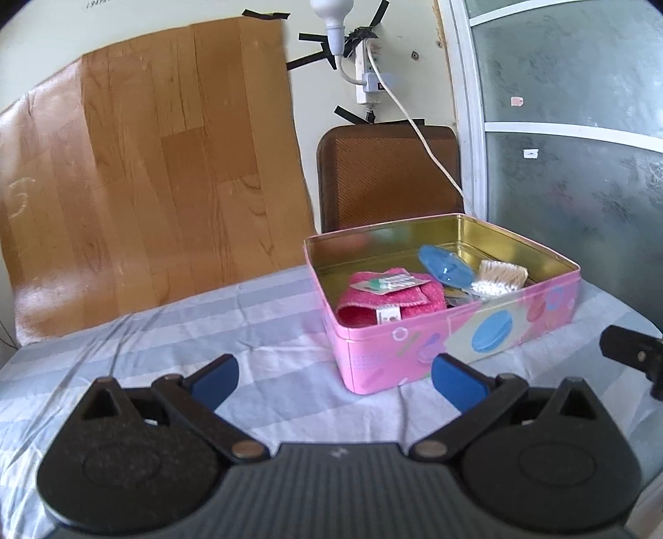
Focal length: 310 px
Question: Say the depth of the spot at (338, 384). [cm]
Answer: about 28.3cm

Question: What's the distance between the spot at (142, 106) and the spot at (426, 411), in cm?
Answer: about 63.9cm

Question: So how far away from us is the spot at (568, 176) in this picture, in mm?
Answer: about 428mm

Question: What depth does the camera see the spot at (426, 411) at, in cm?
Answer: about 24.1cm

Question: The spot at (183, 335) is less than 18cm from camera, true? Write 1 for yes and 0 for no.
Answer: 0

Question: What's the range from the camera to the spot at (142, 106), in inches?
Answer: about 16.2in

